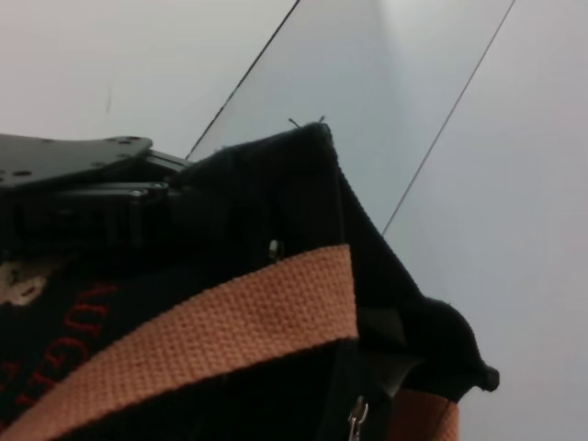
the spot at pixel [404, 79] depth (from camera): 0.814m
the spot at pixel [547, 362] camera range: 0.533m
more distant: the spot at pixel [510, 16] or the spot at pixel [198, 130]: the spot at pixel [198, 130]
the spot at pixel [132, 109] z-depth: 0.838m
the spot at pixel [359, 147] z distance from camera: 0.779m
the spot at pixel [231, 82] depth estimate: 0.961m
